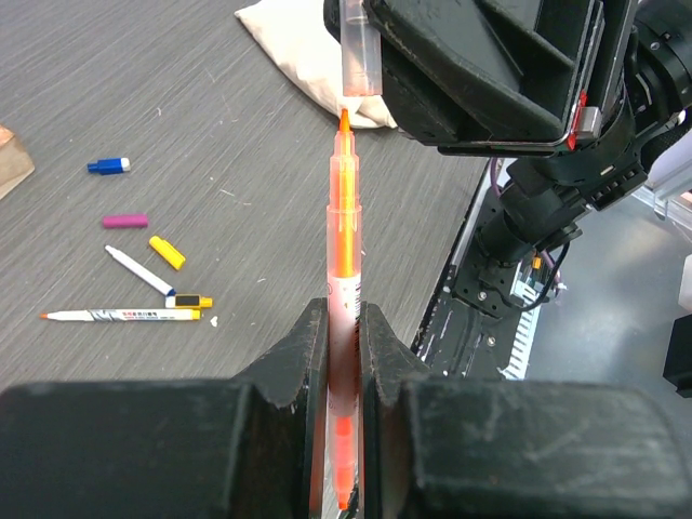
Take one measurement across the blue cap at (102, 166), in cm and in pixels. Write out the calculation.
Physical size ≈ 4.3 cm
Edge pixels: (87, 166), (130, 166)
Size in the image = 130 − 87 = 43 px
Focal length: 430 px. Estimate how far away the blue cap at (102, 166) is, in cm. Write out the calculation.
Distance from the camera = focal length × physical size ÷ size in the image = 430 × 4.3 ÷ 43 = 43.0 cm
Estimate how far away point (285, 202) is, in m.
0.502
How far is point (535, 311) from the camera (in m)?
0.535
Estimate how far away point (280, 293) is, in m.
0.451
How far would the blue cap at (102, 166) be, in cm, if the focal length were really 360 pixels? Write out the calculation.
Distance from the camera = focal length × physical size ÷ size in the image = 360 × 4.3 ÷ 43 = 36.0 cm
